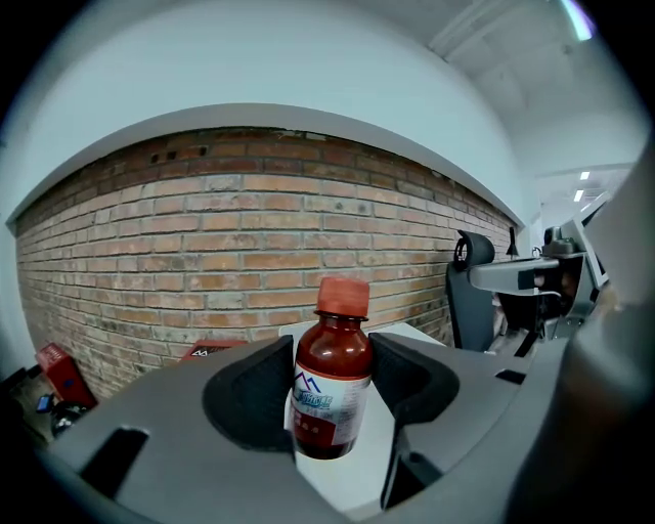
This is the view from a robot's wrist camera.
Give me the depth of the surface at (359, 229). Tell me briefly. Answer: Roughly 50.5 cm from the viewpoint.
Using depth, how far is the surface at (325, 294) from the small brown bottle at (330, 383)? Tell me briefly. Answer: About 4.5 cm, straight-line.
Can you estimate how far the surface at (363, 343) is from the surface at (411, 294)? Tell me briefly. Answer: Roughly 63.0 cm in a straight line.
